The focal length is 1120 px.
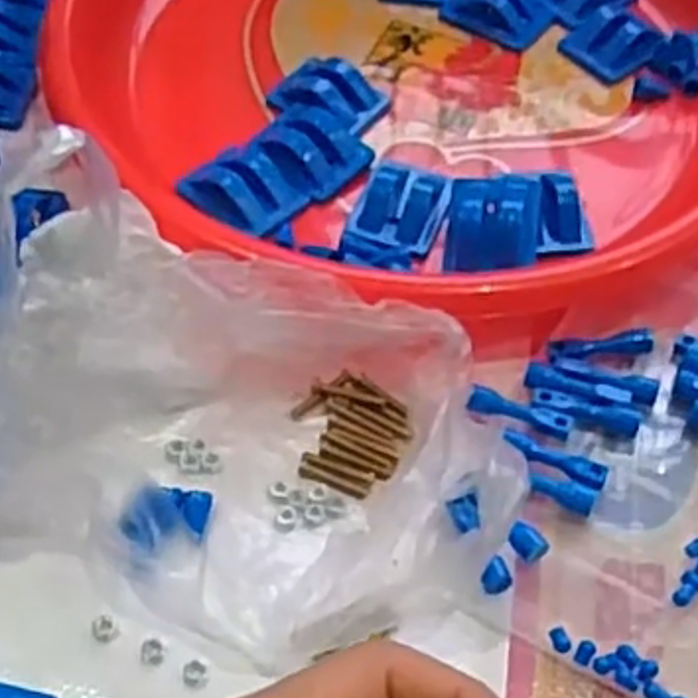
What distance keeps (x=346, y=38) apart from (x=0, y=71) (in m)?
0.151

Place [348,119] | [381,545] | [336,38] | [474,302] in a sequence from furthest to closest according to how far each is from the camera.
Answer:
[336,38] → [348,119] → [474,302] → [381,545]

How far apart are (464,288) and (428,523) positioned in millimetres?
104

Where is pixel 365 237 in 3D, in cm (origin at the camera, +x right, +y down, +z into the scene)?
(0.7, -4.2, 43.3)

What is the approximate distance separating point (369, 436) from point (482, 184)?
0.120m

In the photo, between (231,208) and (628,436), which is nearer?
(628,436)

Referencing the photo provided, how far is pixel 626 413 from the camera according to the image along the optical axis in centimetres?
38.0

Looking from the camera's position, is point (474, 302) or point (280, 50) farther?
point (280, 50)

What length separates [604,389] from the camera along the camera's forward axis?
386 millimetres

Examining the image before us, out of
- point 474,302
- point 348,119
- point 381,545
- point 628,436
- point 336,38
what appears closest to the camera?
point 381,545

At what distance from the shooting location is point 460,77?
1.640 feet

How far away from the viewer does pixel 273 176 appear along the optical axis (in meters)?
0.449

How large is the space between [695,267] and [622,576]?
14.2cm

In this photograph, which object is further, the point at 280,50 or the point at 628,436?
the point at 280,50

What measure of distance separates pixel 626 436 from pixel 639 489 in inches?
0.76

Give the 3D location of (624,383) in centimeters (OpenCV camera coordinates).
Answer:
(9.6, 1.2, 38.8)

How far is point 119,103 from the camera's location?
464mm

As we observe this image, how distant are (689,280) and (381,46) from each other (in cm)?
17.8

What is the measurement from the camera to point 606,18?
50.9 centimetres

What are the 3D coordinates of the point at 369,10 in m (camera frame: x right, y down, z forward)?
(0.010, -0.156, 0.530)

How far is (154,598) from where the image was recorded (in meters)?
0.344

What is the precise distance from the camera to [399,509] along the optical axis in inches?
13.31

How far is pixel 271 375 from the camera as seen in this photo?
1.313ft
